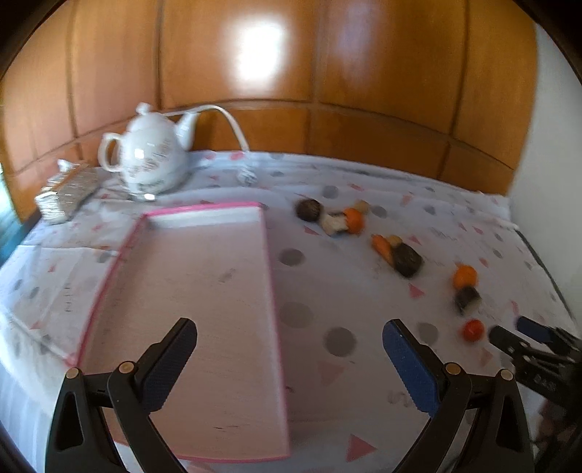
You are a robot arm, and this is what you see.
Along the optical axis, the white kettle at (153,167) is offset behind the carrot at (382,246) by 4.8 centimetres.
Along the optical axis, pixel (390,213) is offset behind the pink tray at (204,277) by 14.8 centimetres.
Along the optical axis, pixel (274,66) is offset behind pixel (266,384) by 20.1 centimetres.
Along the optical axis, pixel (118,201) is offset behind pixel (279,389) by 23.5 centimetres.
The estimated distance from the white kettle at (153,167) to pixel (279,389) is 41.2 centimetres.
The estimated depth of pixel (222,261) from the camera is 25.8 centimetres.
